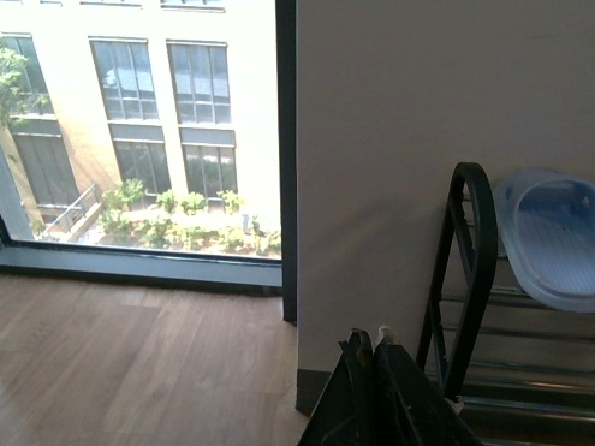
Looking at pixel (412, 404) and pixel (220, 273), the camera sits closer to pixel (412, 404).
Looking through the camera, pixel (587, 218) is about 47cm away.
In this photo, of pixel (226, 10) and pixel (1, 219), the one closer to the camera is pixel (226, 10).
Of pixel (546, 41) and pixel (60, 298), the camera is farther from pixel (60, 298).
